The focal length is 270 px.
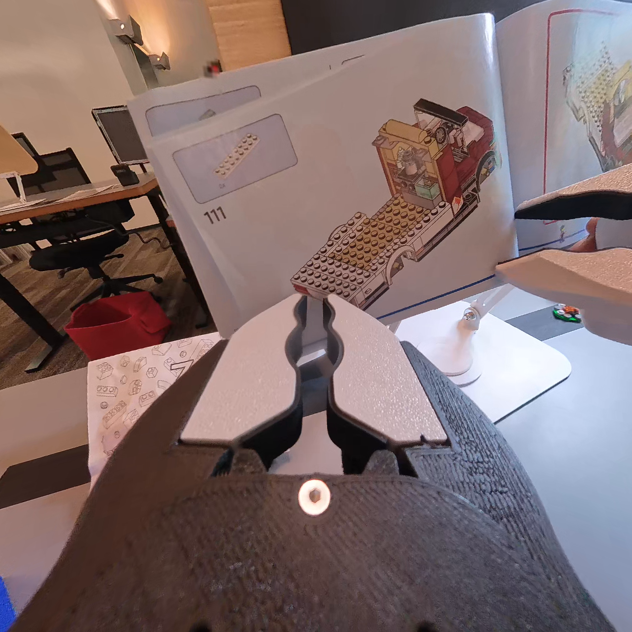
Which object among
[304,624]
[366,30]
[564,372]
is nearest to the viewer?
[304,624]

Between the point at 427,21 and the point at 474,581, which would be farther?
the point at 427,21

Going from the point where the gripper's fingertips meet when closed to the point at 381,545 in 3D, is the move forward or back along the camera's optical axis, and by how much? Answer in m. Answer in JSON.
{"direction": "back", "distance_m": 0.100}

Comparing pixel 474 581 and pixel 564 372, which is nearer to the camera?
pixel 474 581

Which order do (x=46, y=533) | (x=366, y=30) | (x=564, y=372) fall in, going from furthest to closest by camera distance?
(x=564, y=372)
(x=46, y=533)
(x=366, y=30)

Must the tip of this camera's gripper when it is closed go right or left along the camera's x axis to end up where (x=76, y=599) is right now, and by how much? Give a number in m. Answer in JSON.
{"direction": "left", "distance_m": 0.034}

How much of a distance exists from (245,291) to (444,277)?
110 mm

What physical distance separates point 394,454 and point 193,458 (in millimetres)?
46

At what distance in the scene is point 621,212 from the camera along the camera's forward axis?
4.87 inches

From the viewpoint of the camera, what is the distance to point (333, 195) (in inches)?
5.26

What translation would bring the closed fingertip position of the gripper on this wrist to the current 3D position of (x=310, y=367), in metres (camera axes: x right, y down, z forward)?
(-0.006, 0.077, 0.203)

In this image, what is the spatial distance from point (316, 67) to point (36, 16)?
15.623 ft

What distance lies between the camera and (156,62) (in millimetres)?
4472

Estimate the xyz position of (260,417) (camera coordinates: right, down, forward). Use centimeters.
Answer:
(-1.4, 2.6, 6.8)

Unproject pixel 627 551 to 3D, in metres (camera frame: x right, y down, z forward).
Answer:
(0.207, 0.156, 0.176)

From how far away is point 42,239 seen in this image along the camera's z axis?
1.255 m

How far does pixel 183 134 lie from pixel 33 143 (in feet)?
15.879

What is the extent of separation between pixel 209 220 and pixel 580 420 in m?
0.351

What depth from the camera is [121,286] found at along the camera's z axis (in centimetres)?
207.9

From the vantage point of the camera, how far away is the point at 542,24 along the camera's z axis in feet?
0.443

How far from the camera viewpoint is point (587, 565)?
17.4cm

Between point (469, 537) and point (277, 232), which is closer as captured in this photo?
point (469, 537)

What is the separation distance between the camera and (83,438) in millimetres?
310

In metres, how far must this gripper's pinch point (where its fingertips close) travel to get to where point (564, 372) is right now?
0.309

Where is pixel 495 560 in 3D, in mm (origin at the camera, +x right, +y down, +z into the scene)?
(29, 39, 43)

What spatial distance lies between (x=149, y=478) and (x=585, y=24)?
0.274 meters

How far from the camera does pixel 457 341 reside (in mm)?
334
